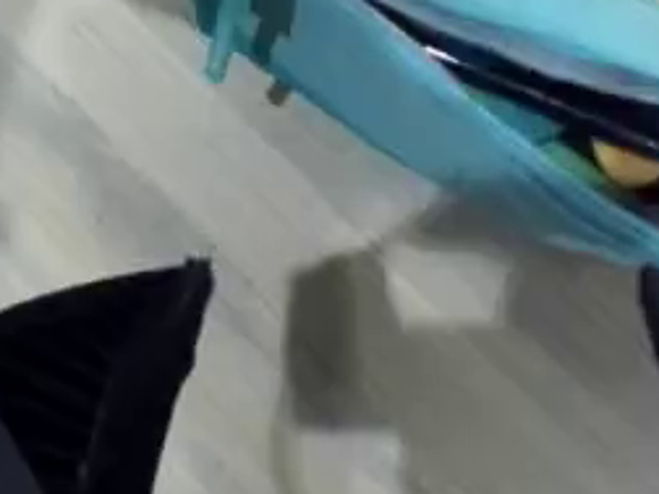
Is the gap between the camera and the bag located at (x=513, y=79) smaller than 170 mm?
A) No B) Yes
A
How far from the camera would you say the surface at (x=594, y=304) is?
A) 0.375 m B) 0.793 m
A
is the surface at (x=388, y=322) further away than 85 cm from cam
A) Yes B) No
B
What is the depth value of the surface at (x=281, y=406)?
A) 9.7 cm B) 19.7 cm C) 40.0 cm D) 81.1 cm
C
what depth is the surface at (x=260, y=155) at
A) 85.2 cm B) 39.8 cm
B
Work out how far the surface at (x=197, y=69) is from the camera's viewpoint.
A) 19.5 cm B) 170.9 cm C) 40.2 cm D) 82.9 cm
C
